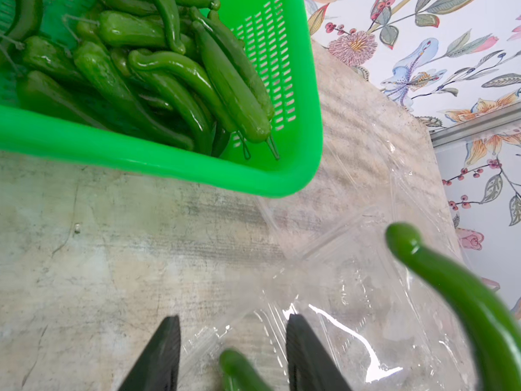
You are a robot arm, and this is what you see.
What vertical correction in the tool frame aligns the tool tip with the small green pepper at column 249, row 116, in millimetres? 28 millimetres up.
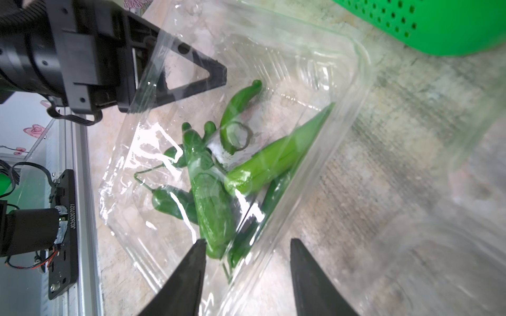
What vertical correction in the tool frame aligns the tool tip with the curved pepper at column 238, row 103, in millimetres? 50 millimetres up.
